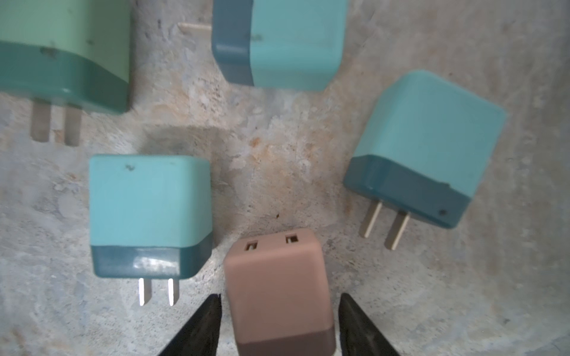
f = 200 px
How big is the sideways gap from the hand to the teal plug at pixel (149, 193), and which way? Answer in millimetres.
left: 46
I need the approach-axis distance from the fingertips to the teal plug at pixel (149, 193). Answer in millimetres.
6
As the gripper's camera sees it, which way, up or down, to aim at the teal plug at pixel (149, 193)?
up
